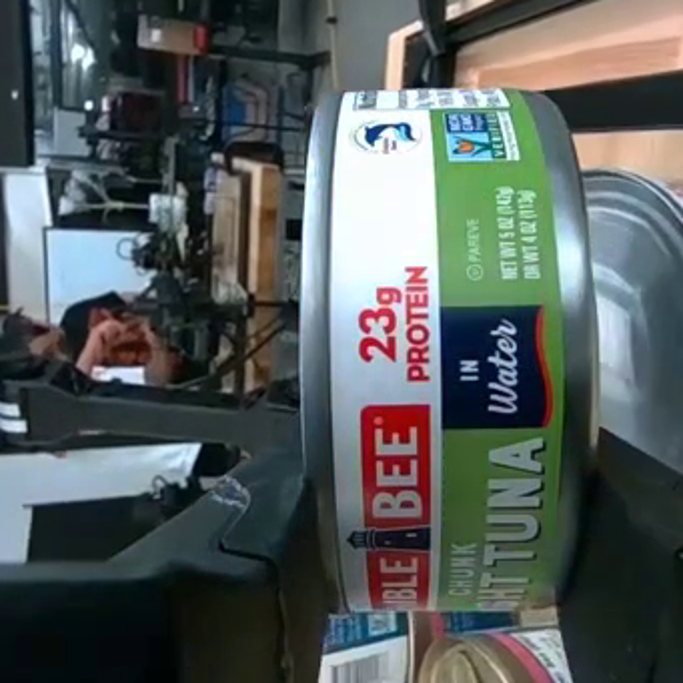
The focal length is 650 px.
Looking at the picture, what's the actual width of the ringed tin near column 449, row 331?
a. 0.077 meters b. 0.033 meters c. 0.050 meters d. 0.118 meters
b
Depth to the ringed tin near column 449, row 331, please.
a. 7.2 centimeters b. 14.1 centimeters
a
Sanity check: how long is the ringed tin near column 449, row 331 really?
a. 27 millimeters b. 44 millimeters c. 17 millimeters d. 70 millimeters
d
